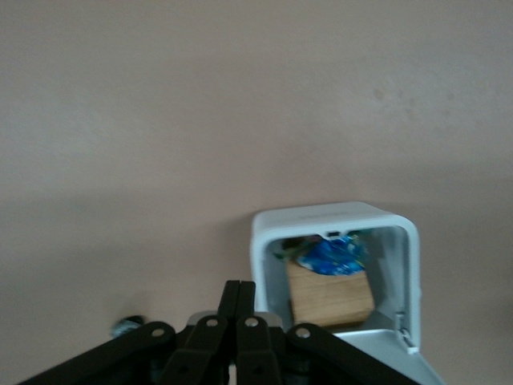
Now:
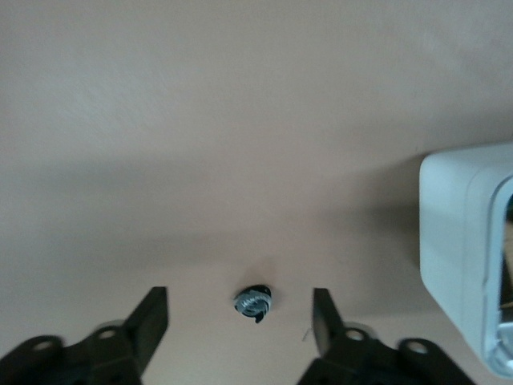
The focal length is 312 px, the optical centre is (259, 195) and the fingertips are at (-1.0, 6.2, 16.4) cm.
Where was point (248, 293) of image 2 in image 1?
[122, 323]
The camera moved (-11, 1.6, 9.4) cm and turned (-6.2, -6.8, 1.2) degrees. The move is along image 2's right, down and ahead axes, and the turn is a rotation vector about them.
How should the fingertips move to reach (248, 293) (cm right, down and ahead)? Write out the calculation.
In image 1: (122, 323)
Lens distortion: small
Without the rotation = (122, 323) rotated by (6.2, 6.8, -1.2) degrees = (170, 283)
Parallax in x = 170 − 248 = -78 px
Pixels from centre = 170 − 259 = -89 px
Depth = (focal length × move right − pixels from centre × move ahead) ÷ parallax = (312 × (-11) − (-89) × 9.4) ÷ (-78) = (-3432 − (-836.6)) ÷ (-78) = -2595.4 ÷ (-78) = 33.3 cm
Right of the camera = (x − centre x) × depth ÷ focal length = (248 − 259) × 33.3 ÷ 312 = -1.2 cm
Down from the camera = (y − centre y) × depth ÷ focal length = (293 − 195) × 33.3 ÷ 312 = 10.5 cm
Offset = (right, down, depth) − fingertips = (-1.2, 10.5, 33.3) − (-1.0, 6.2, 16.4) = (-0.2, 4.3, 16.9) cm
Would the fingertips close on that exact spot? no
